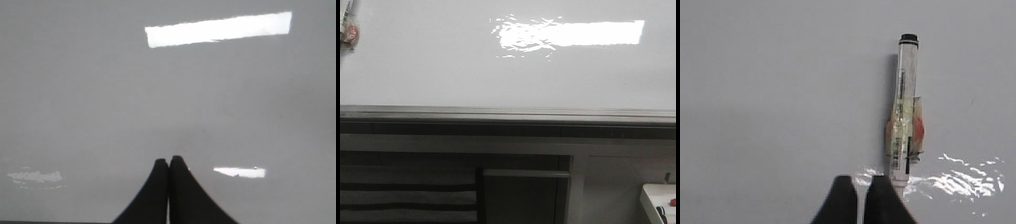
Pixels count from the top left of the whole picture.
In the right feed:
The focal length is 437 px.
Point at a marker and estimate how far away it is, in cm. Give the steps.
Pixel: (904, 109)
Edge pixels: (904, 34), (904, 188)
Span in the image = 188 - 34 = 154 px
Physical span ≈ 11.5 cm
Distance = focal length * physical span / span in the image = 437 * 11.5 / 154 = 32.6 cm
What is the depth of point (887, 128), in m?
0.34
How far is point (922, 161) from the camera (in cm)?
34.6
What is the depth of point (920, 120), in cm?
34.3
